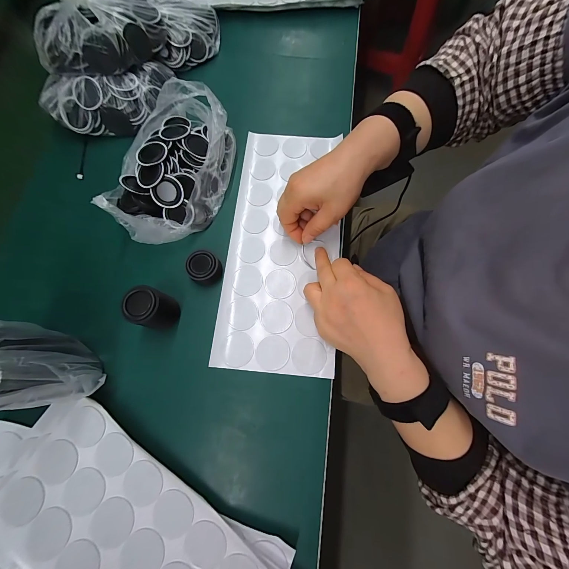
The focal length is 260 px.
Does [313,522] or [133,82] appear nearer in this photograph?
[313,522]

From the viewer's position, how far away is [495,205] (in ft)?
0.688

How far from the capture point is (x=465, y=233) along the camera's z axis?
23.3cm

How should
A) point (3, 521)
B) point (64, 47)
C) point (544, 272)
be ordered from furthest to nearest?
1. point (64, 47)
2. point (3, 521)
3. point (544, 272)

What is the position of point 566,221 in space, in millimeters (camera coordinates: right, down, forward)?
(184, -41, 164)

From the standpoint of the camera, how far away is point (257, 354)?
298 mm

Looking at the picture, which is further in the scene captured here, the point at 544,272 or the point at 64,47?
the point at 64,47

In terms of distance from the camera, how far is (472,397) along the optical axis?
20.4 cm

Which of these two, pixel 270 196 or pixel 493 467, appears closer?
pixel 493 467

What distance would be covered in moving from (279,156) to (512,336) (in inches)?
13.19

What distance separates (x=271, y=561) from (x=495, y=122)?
1.608 ft

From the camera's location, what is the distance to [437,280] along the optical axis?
0.254 meters

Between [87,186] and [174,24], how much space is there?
27.5 cm

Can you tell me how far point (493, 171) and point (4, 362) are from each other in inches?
16.58

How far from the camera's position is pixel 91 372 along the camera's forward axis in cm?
27.3

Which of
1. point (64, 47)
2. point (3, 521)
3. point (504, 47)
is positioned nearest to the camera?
point (504, 47)

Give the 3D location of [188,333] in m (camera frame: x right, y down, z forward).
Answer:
(-0.113, 0.057, 0.306)

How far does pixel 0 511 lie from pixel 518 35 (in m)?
0.640

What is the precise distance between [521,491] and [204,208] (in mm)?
412

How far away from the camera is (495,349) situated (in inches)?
7.69

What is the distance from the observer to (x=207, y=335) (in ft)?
1.004

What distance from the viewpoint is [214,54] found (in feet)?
1.380

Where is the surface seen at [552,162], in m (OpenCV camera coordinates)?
(0.187, -0.085, 0.175)
